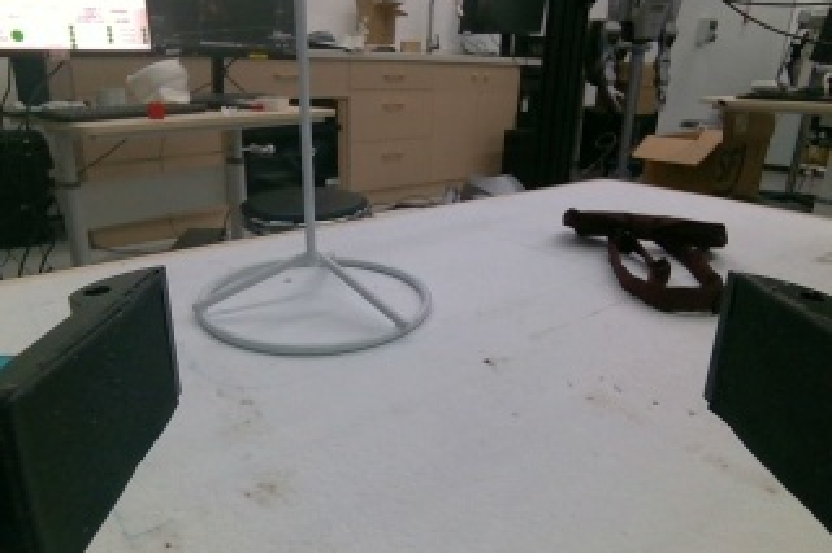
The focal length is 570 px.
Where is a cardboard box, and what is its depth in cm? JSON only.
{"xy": [703, 162], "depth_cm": 217.0}
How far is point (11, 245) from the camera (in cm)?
239.6
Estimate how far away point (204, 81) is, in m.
2.045
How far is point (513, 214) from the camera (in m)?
0.553
